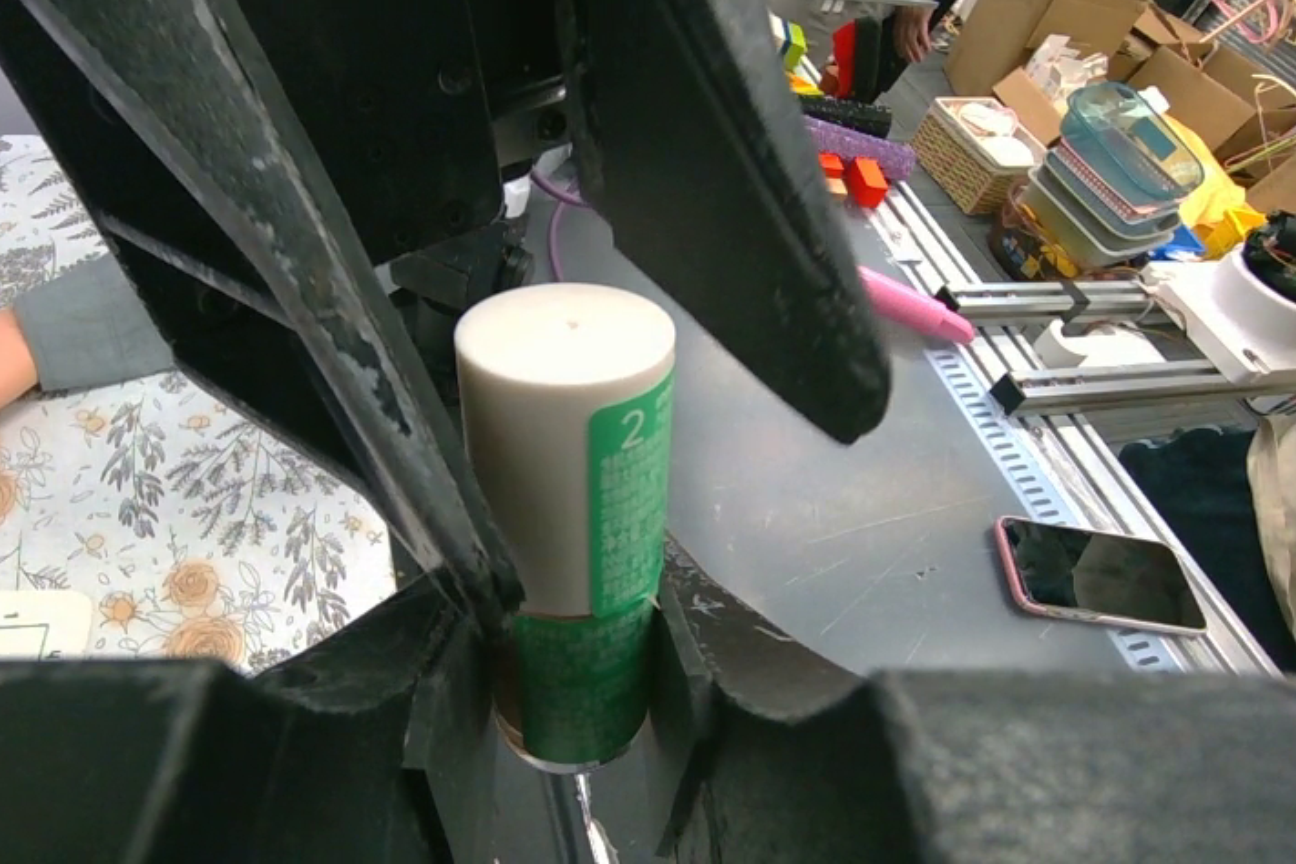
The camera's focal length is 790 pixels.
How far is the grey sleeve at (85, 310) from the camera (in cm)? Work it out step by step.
Actual size ≈ 7.7 cm
Endpoints: (71, 269), (109, 381)
Size in pixels = √((109 - 71)² + (381 - 269)²) = 118 px
Depth = focal length × actual size / size in pixels = 790 × 7.7 / 118 = 51.6 cm
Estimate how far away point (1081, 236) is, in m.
2.103
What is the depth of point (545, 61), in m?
0.140
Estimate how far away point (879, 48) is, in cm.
90.6
